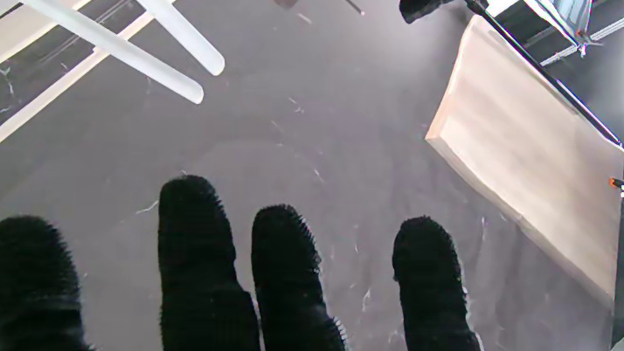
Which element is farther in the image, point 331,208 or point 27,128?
point 331,208

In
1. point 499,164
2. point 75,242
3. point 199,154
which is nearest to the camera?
point 75,242

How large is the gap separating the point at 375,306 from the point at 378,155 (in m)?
0.242

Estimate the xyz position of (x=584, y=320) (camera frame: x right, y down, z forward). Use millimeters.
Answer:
(532, 282, 884)

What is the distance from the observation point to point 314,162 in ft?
2.285

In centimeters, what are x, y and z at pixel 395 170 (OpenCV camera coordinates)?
(13.9, -0.8, 77.6)

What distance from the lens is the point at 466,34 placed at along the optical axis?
3.476 feet

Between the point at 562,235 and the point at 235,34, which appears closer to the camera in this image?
the point at 235,34

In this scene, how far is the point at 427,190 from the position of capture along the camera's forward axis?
79.7 centimetres

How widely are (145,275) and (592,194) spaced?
1009 mm

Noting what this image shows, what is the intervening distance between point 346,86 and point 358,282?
0.323m

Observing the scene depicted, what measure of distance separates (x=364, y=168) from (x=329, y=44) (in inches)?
8.79

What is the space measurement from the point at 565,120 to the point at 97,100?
3.452ft

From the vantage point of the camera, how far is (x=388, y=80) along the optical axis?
85.0 centimetres

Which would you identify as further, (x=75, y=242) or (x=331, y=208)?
(x=331, y=208)

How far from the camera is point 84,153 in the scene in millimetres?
545

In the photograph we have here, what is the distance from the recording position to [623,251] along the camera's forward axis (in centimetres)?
247.5

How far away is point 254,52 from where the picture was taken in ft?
2.346

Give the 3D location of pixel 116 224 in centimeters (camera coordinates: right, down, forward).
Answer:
(-21.1, 5.4, 53.6)

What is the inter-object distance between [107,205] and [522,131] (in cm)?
84.8

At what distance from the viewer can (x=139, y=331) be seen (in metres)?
0.511

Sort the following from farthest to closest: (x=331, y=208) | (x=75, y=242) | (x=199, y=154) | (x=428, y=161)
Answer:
(x=428, y=161) > (x=331, y=208) > (x=199, y=154) > (x=75, y=242)

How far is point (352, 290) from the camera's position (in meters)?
0.652
